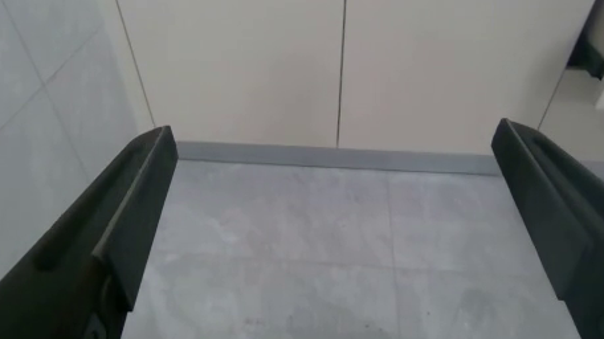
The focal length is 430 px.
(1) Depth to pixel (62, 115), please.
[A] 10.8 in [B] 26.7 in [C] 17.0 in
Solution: B
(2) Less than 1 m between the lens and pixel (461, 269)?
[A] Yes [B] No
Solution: A
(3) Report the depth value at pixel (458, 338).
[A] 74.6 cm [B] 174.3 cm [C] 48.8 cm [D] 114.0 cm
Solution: A
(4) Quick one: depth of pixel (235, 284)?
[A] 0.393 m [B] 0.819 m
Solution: B
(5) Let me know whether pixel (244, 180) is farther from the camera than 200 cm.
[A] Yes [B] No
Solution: B
